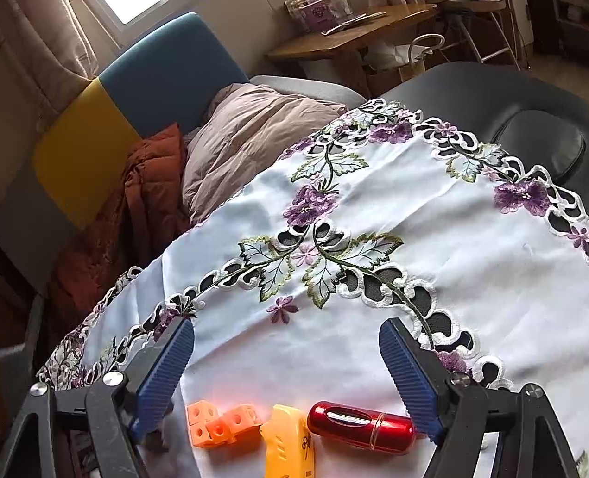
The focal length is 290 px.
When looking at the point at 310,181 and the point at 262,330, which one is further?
the point at 310,181

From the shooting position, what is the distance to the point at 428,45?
732 mm

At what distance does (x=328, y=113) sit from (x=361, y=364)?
0.426 meters

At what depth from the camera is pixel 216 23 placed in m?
0.880

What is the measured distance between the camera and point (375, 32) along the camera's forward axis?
0.642 meters

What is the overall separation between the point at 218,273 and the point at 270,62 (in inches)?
41.41

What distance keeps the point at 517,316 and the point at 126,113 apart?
3.167ft

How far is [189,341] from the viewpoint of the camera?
0.112 m

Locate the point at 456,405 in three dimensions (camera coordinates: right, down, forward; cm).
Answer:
(4.7, 4.7, 6.2)

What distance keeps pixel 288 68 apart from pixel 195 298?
1.084 metres

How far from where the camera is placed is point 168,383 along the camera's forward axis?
8.4cm

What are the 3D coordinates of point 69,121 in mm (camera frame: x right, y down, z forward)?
(-714, -383, 639)

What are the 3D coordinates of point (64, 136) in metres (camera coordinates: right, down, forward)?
(-0.734, -0.335, 0.646)

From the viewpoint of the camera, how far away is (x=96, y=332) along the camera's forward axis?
365mm

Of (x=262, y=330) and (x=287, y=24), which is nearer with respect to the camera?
(x=262, y=330)

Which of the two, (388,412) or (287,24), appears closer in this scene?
(388,412)

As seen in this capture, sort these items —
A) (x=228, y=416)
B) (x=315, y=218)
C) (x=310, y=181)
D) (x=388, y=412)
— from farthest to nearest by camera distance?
(x=310, y=181), (x=315, y=218), (x=228, y=416), (x=388, y=412)

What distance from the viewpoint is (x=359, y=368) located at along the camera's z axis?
0.189 metres

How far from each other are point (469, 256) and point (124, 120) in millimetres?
907

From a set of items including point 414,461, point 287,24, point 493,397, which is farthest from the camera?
point 287,24

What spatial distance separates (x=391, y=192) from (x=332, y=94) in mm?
338

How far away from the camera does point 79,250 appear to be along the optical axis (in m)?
0.674

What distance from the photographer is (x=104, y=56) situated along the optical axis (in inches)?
28.90
